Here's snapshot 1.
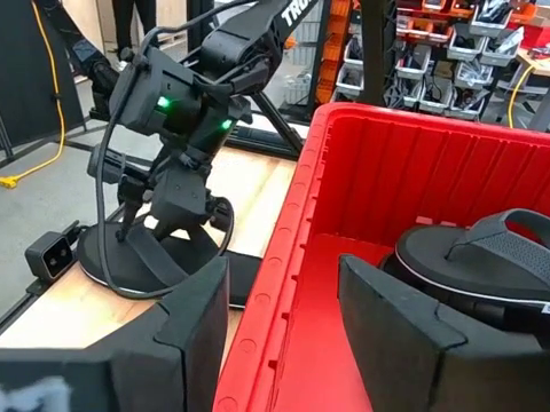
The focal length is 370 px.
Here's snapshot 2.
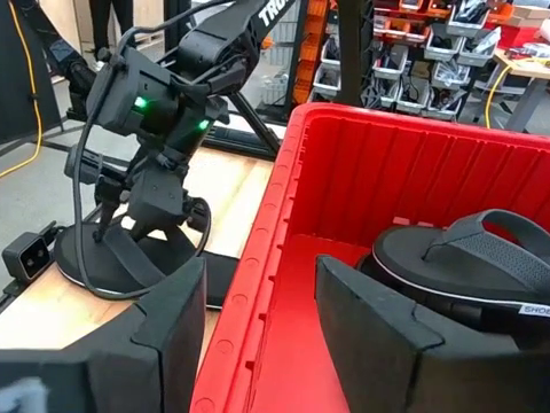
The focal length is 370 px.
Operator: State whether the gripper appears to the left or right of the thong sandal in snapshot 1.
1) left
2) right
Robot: 1
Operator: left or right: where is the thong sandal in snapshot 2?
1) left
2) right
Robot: 2
